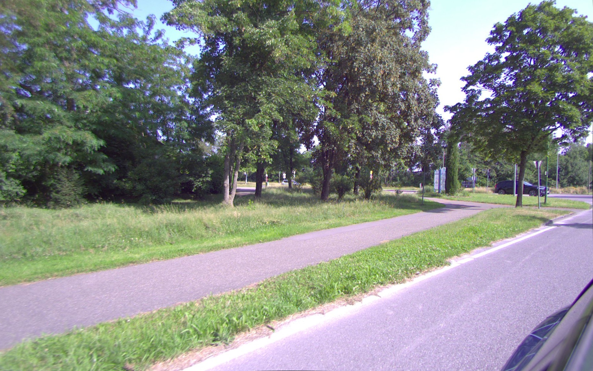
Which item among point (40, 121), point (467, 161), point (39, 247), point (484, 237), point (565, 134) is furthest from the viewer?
point (467, 161)

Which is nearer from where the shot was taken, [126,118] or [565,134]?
[126,118]

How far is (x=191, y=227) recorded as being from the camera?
8000 millimetres

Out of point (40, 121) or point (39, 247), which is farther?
point (40, 121)

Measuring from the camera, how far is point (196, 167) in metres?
20.2

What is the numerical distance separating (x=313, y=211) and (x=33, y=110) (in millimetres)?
12136

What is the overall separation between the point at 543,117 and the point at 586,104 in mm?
4141

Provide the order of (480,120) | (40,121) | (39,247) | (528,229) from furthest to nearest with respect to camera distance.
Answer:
1. (480,120)
2. (40,121)
3. (528,229)
4. (39,247)

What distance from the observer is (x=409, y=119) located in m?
14.8

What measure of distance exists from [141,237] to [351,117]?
889 cm

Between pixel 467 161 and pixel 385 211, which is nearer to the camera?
pixel 385 211

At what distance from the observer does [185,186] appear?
78.1ft

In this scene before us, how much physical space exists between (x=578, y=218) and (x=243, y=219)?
1445cm

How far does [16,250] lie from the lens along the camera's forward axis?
218 inches

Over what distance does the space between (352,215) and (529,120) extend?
9.02m

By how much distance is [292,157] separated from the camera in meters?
33.3

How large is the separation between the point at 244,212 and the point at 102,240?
4.32m

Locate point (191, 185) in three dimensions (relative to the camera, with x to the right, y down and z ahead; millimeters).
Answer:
(-6899, 230, 20975)

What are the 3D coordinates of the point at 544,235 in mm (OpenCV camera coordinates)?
(7388, 1504, 8977)

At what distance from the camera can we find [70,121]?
1301 cm

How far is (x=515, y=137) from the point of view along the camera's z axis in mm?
15416

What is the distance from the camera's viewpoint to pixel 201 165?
2253cm

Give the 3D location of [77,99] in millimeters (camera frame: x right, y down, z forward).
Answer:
(-8811, -3272, 12591)
